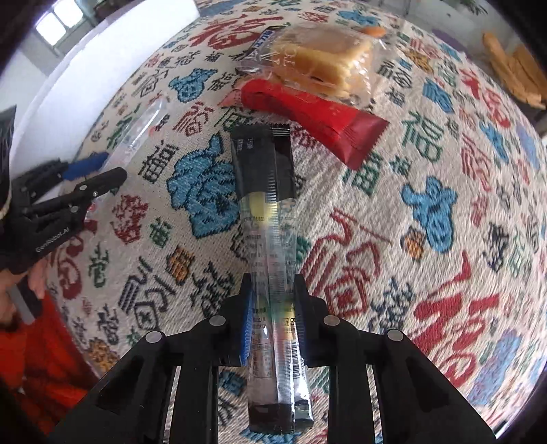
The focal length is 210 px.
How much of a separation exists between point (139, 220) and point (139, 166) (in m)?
0.047

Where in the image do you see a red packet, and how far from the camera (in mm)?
[308,116], 116 mm

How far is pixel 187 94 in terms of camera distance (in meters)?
0.155

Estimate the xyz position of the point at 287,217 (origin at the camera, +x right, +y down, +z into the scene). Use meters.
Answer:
(0.008, -0.004, 0.105)

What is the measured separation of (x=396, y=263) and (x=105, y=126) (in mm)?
304

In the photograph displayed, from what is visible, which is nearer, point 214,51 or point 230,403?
point 230,403

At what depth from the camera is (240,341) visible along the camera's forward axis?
0.225 feet

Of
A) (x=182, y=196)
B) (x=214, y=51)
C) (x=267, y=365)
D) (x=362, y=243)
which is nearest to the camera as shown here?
(x=267, y=365)

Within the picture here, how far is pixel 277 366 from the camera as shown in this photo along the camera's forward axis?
0.291ft

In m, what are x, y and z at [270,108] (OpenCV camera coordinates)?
(0.000, -0.079, 0.126)

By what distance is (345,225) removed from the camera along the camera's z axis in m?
0.116

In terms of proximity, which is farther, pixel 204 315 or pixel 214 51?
pixel 214 51

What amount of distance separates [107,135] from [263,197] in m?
0.203

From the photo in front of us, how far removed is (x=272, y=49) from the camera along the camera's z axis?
11.4 centimetres

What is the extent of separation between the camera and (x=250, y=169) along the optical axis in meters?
0.106

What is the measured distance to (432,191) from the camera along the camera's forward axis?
0.371ft

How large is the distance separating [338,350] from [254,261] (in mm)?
58

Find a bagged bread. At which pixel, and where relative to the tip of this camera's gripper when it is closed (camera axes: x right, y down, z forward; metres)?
(325, 58), offset (0.035, -0.147, -0.025)

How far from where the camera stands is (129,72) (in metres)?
0.189
